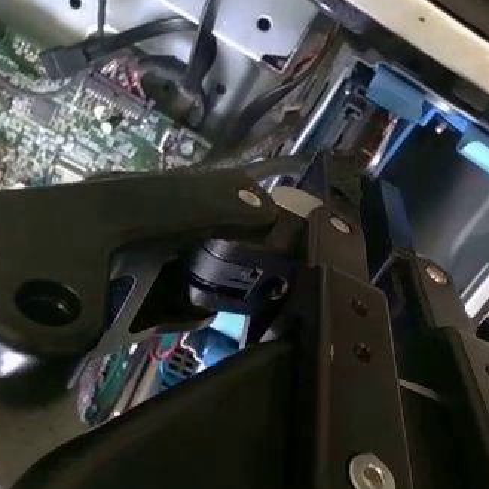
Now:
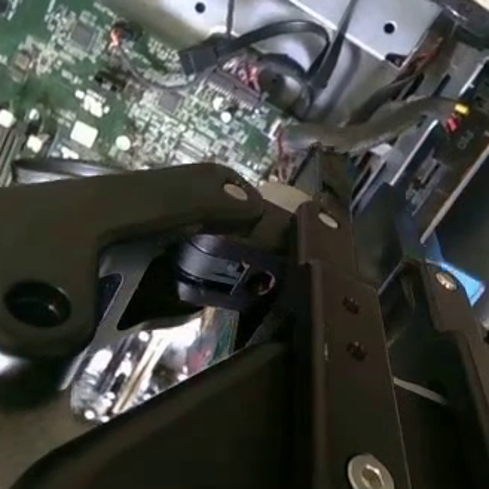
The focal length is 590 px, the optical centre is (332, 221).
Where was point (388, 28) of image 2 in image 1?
[262, 25]
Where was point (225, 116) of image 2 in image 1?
[105, 127]
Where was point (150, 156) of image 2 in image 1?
[26, 172]
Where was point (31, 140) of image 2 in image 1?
out of view
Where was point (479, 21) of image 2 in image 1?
[349, 15]
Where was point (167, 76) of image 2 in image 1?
[38, 81]
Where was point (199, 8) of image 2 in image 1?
[74, 2]
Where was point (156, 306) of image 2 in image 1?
on the gripper
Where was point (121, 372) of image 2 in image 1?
hidden
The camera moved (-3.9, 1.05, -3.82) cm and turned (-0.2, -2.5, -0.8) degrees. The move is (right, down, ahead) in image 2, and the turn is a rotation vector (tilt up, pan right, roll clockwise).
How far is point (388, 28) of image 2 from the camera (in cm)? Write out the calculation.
Match in image 1: (262, 25)
Lens distortion: small
With the camera's turn undone = (262, 25) rotated by (0.2, 2.5, 0.8) degrees = (291, 23)
Parallax in x = 291 - 388 = -97 px
Pixels from centre = 291 - 332 = -41 px
Depth = (focal length * move right - pixels from centre * move ahead) / parallax = (590 * (-3.9) - (-41) * (-3.82)) / (-97) = (-2301 - 156.62) / (-97) = -2457.62 / (-97) = 25.3 cm
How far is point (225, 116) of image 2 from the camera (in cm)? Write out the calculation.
Match in image 1: (105, 127)
Lens distortion: small
With the camera's turn undone = (105, 127) rotated by (0.2, 2.5, 0.8) degrees = (135, 123)
Parallax in x = 135 - 225 = -90 px
Pixels from centre = 135 - 332 = -197 px
Depth = (focal length * move right - pixels from centre * move ahead) / parallax = (590 * (-3.9) - (-197) * (-3.82)) / (-90) = (-2301 - 752.54) / (-90) = -3053.54 / (-90) = 33.9 cm
